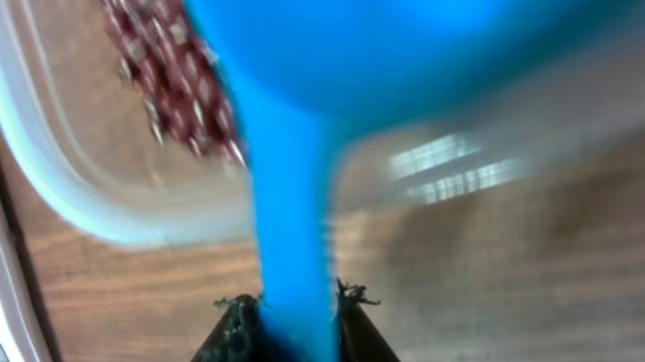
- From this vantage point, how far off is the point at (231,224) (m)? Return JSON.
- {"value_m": 0.165}
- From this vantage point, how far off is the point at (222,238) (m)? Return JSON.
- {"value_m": 0.168}
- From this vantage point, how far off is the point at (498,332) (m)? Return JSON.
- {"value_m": 0.131}
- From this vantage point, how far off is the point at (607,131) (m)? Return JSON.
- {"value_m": 0.110}
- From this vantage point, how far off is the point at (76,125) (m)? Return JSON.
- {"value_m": 0.193}
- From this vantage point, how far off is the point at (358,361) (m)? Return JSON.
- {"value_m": 0.066}
